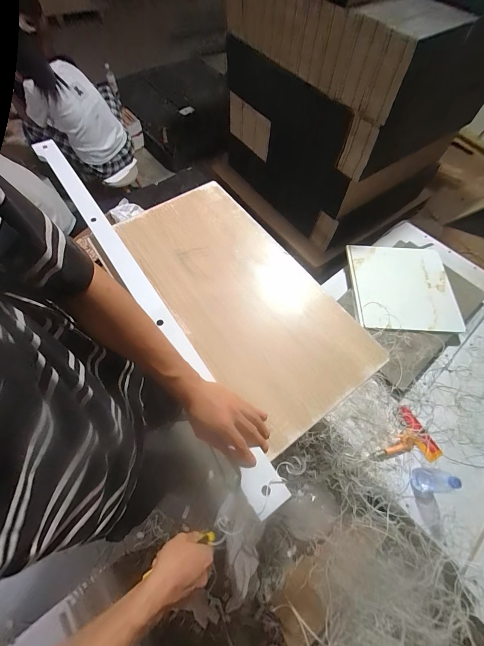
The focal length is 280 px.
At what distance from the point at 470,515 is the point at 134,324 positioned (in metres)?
1.23

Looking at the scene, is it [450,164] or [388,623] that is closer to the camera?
[388,623]

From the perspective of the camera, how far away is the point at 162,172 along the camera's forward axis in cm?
200.5

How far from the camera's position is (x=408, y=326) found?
1195 mm

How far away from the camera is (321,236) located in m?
1.66

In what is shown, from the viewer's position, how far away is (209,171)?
1846mm

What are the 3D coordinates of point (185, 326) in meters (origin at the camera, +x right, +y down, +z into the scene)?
(-0.122, 0.008, 0.604)

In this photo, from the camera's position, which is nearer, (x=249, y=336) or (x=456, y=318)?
(x=249, y=336)

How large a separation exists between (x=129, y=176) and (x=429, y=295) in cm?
179.9

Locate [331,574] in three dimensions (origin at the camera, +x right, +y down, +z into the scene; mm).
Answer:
(276, 778, 872)

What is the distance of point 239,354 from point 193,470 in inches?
37.12

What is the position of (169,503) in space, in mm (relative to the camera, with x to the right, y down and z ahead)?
(-305, 757, 1184)

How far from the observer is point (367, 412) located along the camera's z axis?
107.2cm

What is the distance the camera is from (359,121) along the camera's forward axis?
1099 mm

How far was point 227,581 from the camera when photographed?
1118 millimetres

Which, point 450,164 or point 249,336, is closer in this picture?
point 249,336

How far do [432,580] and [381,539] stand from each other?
0.15m

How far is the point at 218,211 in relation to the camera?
76.1 centimetres

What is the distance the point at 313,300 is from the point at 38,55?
1732 mm

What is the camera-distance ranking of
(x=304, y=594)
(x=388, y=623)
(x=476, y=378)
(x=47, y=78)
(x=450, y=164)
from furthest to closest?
(x=450, y=164) → (x=47, y=78) → (x=476, y=378) → (x=304, y=594) → (x=388, y=623)

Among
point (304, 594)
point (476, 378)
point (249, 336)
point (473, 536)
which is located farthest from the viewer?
point (476, 378)

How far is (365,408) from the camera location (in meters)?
1.08

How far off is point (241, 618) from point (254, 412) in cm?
107.9
